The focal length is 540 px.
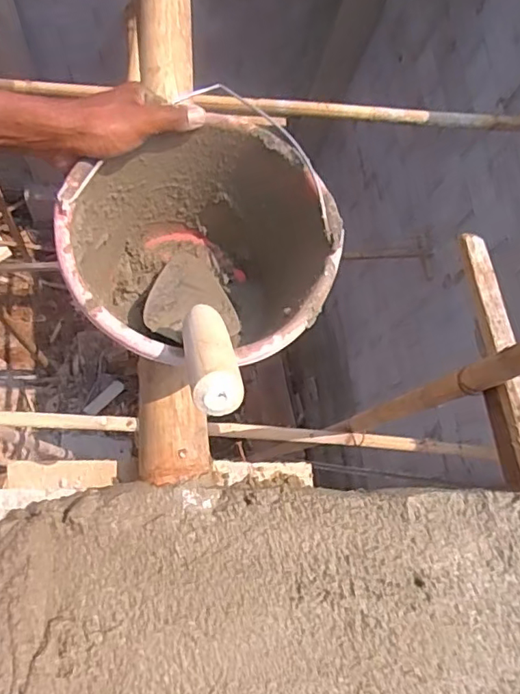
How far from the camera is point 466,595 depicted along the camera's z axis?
1.801 ft

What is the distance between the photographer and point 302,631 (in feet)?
1.697

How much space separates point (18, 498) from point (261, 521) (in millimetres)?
254

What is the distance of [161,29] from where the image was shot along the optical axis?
2.281 ft

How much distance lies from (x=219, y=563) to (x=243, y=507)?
5.7cm

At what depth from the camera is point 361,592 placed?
536 mm

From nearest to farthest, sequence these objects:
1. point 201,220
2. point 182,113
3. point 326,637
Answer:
point 182,113
point 326,637
point 201,220

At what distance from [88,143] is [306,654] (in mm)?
497

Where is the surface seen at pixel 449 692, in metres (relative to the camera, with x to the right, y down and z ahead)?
(0.166, 0.315, 0.521)

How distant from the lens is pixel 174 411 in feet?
1.857

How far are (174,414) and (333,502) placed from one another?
0.604 feet

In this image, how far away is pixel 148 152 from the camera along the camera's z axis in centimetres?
50.0

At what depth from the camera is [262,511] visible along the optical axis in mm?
544

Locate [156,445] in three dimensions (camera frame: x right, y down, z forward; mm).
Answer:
(-114, 103, 555)

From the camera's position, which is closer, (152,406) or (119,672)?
(119,672)

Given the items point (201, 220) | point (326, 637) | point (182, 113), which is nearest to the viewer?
point (182, 113)

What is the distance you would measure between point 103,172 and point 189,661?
453 mm

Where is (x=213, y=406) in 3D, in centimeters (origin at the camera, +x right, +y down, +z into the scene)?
(-3.3, 3.8, 34.2)

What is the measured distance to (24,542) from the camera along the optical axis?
47.7 centimetres

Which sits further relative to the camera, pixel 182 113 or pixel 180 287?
pixel 180 287

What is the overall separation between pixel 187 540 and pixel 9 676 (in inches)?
7.41

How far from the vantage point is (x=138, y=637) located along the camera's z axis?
491mm
